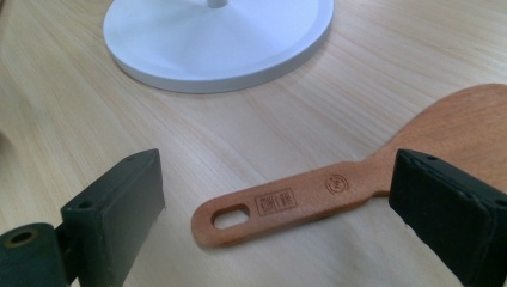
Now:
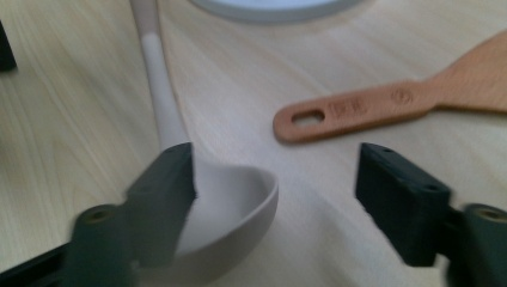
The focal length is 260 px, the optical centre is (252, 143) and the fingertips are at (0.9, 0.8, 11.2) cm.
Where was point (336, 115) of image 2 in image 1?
[262, 211]
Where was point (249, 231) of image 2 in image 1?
out of view
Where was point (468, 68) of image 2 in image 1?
[407, 143]
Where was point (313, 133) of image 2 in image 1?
[236, 236]
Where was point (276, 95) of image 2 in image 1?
[202, 182]
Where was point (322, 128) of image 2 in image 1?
[245, 229]
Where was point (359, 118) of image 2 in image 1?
[288, 214]
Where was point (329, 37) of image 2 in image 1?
[263, 107]
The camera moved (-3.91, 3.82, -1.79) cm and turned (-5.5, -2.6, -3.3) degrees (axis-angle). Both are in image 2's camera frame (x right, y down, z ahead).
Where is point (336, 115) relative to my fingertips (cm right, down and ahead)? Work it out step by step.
Match in image 1: (262, 211)
Lens distortion: small
Corrected for the turn = (262, 211) rotated by (5.5, 2.6, 3.3) degrees = (270, 186)
Disparity in y = 186 - 115 = 71 px
Pixels from centre = 186 - 143 = 43 px
Depth = (focal length * move down - pixels from centre * move ahead) / disparity = (260 * 3.82 - 43 * (-1.79)) / 71 = (993.2 - (-76.97)) / 71 = 1070.17 / 71 = 15.1 cm
Right of the camera = (x - centre x) * depth / focal length = (336 - 252) * 15.1 / 260 = 4.9 cm
Down from the camera = (y - centre y) * depth / focal length = (115 - 143) * 15.1 / 260 = -1.6 cm
From the fingertips = (right, down, depth) - fingertips = (4.9, -1.6, 15.1) - (0.9, 0.8, 11.2) = (4.0, -2.4, 3.9) cm
Between the fingers? no
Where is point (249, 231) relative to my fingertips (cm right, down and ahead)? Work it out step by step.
Match in image 1: out of view, so can't triangulate
Estimated depth ≈ 10.5 cm
Right of the camera = (x - centre x) * depth / focal length = (249 - 252) * 10.5 / 260 = -0.1 cm
Down from the camera = (y - centre y) * depth / focal length = (231 - 143) * 10.5 / 260 = 3.6 cm
From the fingertips = (right, down, depth) - fingertips = (-0.1, 3.6, 10.5) - (0.9, 0.8, 11.2) = (-1.0, 2.8, -0.7) cm
Between the fingers? no
